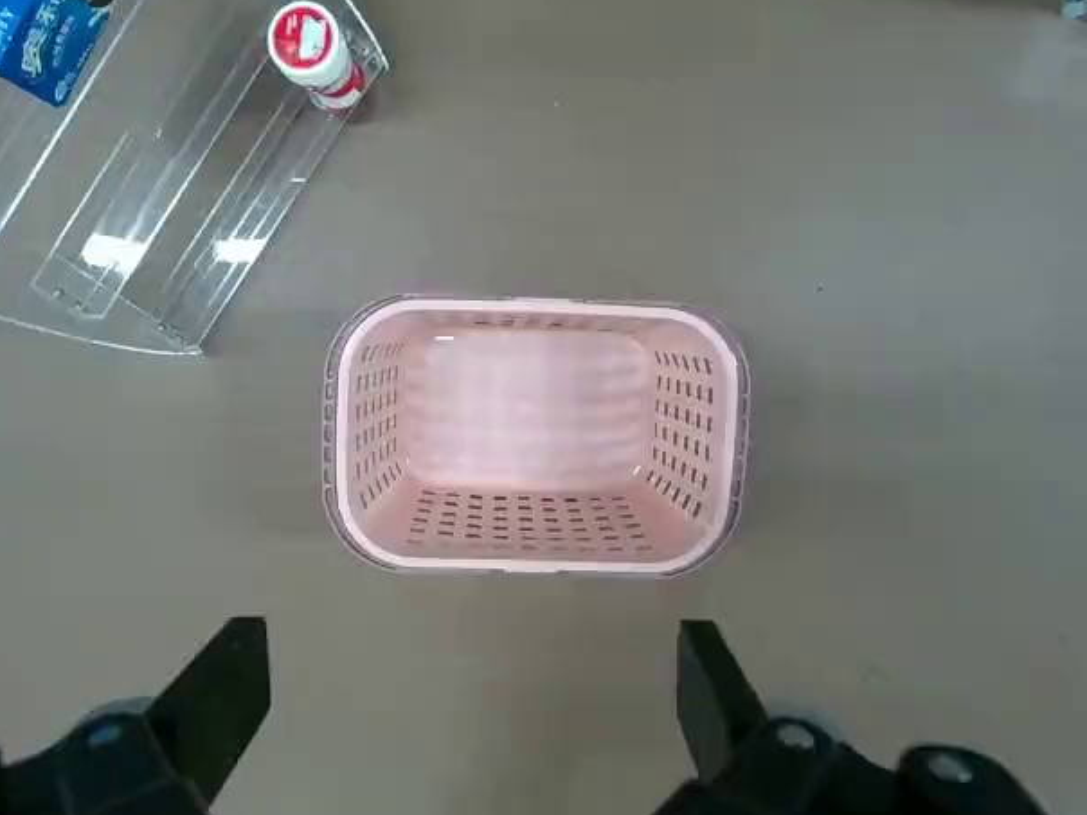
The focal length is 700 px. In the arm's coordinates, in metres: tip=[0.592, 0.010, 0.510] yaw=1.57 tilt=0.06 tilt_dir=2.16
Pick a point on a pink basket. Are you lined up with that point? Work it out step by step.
Pink basket: pixel (540, 524)
Going straight down, the gripper lands at: (486, 407)
Gap right in the picture: about 0.046 m
Gap up in the picture: about -0.092 m
Picture right, in the arm's axes = (cos(yaw), sin(yaw)) = (cos(1.57), sin(1.57)) = (0.001, 1.000)
Picture up, in the arm's axes = (-sin(yaw), cos(yaw)) = (-1.000, 0.001)
Move = gap right * picture right + gap up * picture up = 0.046 * (0.001, 1.000) + (-0.092) * (-1.000, 0.001) = (0.092, 0.046) m
New position = tip + move = (0.592, 0.010) + (0.092, 0.046) = (0.684, 0.056) m
Length of the move = sqrt(0.092^2 + 0.046^2) = 0.103 m
Lined up (within 0.02 m)? 0.103 >= 0.02, so no
